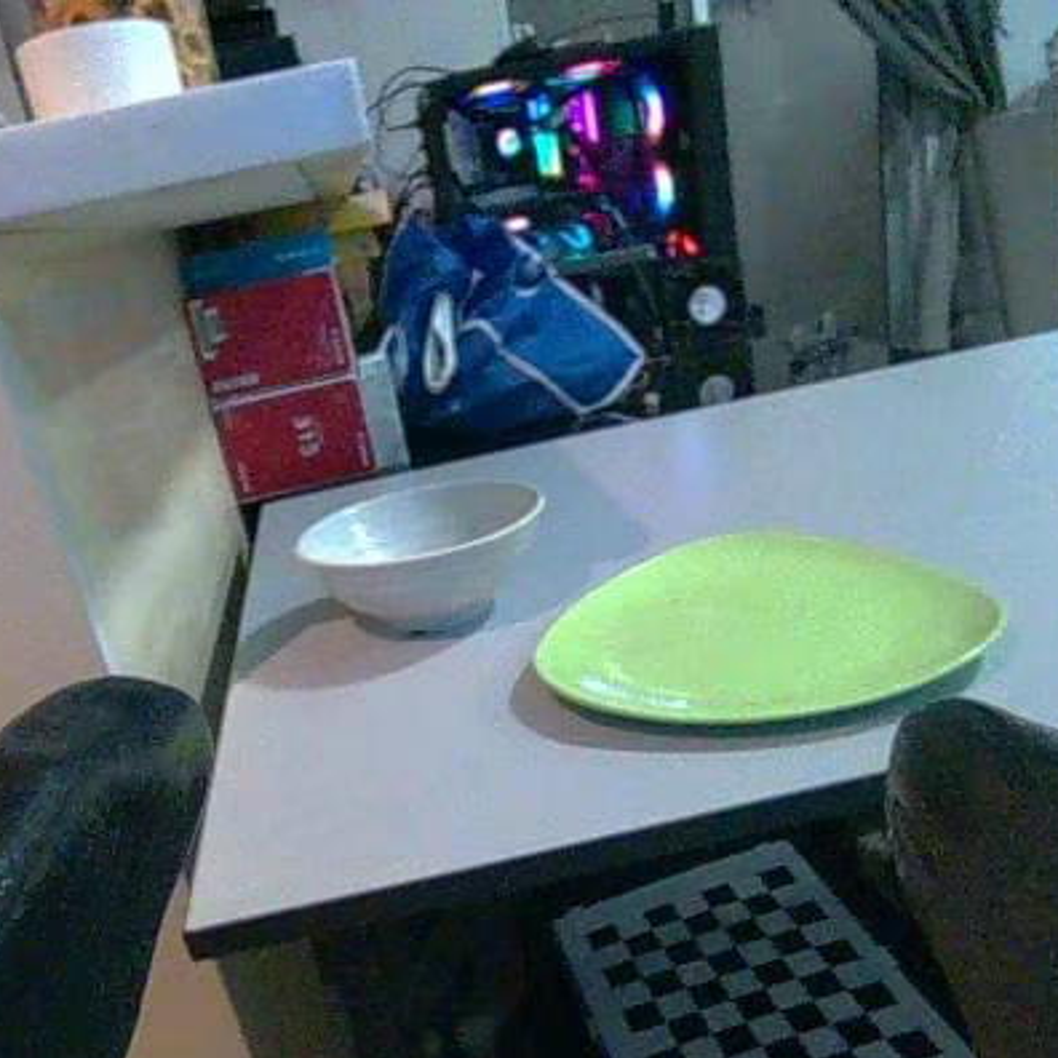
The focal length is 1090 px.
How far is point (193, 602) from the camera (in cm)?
78.6
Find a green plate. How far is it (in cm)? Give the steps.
Pixel: (762, 626)
Edge pixels: (554, 627), (1003, 627)
Size in pixels = 1003 - 554 = 449 px
Real size ~ 21.5 cm
Distance = focal length * real size / size in pixels = 1090 * 21.5 / 449 = 52.2 cm
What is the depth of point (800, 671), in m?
0.492
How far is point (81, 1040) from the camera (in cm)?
7.6
